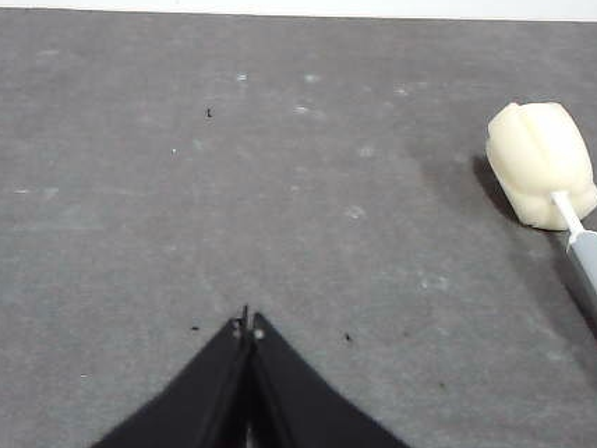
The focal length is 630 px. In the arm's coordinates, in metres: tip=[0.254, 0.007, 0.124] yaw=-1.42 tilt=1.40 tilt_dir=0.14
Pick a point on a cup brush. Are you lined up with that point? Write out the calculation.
Cup brush: pixel (572, 221)
Going straight down, the gripper lands: below the picture
Gap right in the picture ≈ 0.180 m
Gap up in the picture ≈ 0.195 m
Picture right, in the arm's axes = (cos(yaw), sin(yaw)) = (cos(-1.42), sin(-1.42)) = (0.150, -0.989)
Picture up, in the arm's axes = (-sin(yaw), cos(yaw)) = (0.989, 0.150)
Move = gap right · picture right + gap up · picture up = 0.180 · (0.150, -0.989) + 0.195 · (0.989, 0.150) = (0.220, -0.149) m
Target = tip + move = (0.254, 0.007) + (0.220, -0.149) = (0.474, -0.142) m
Length of the move = √(0.220² + (-0.149)²) = 0.266 m
Lined up (within 0.02 m)? 0.266 ≥ 0.02, so no
